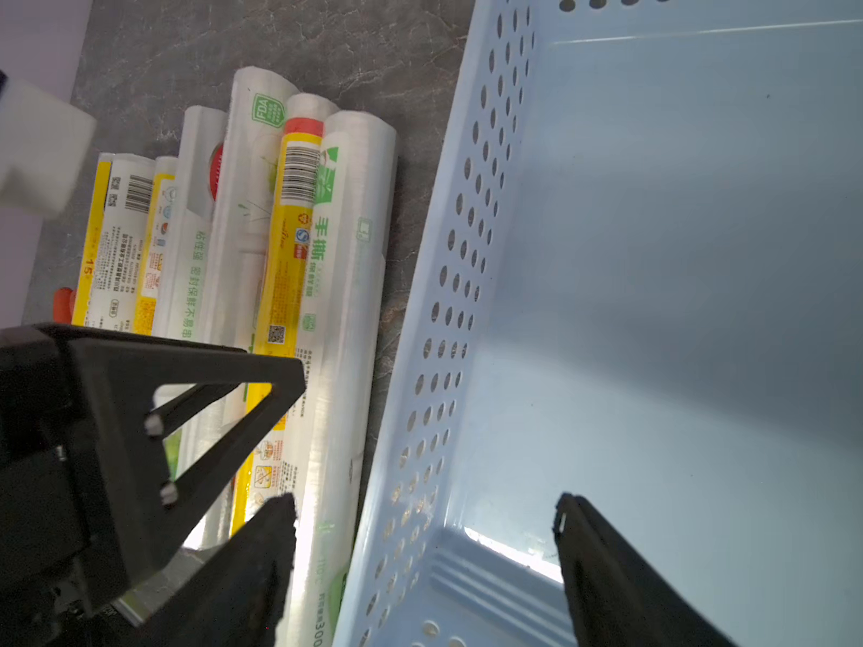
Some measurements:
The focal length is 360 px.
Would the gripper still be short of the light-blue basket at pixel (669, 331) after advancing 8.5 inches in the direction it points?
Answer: no
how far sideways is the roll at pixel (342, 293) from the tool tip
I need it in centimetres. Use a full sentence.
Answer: The off-center distance of the roll at pixel (342, 293) from the gripper centerline is 4.7 centimetres left.
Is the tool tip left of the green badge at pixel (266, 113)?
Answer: no
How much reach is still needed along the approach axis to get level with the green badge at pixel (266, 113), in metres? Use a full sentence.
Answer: The approach depth from the fingertips to the green badge at pixel (266, 113) is about 0.216 metres.
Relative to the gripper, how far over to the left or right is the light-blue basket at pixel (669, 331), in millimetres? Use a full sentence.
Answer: Centering the tool tip on the light-blue basket at pixel (669, 331) calls for a sideways translation of 119 millimetres right.
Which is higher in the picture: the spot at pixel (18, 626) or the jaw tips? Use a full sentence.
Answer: The jaw tips are higher in the picture.
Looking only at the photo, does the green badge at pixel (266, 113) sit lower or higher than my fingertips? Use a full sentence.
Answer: The green badge at pixel (266, 113) is higher in the photo.
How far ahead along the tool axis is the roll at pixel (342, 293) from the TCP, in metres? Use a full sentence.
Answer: Moving straight along its axis, the tool tip reaches the level of the roll at pixel (342, 293) after 0.132 metres.
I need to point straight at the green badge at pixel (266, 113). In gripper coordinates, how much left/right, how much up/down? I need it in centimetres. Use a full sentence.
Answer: The alignment correction needed for the green badge at pixel (266, 113) in the tool frame is 10.8 centimetres left and 9.3 centimetres up.
